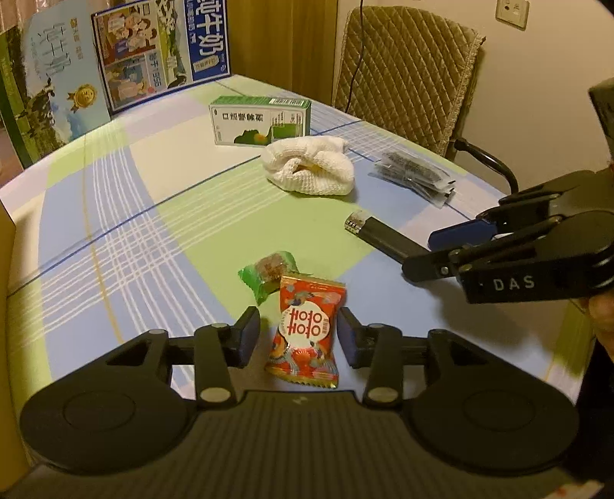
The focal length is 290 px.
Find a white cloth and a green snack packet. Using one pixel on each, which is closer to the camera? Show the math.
White cloth: at (307, 165), depth ~ 25.0 cm
Green snack packet: at (263, 276), depth ~ 18.6 cm
Comparison: 18.6 < 25.0
Closer to the camera: green snack packet
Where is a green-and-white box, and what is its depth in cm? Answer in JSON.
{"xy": [241, 118], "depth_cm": 30.4}
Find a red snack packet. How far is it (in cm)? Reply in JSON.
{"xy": [301, 352], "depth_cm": 14.1}
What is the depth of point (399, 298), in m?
0.19
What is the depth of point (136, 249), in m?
0.22
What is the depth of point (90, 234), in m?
0.23
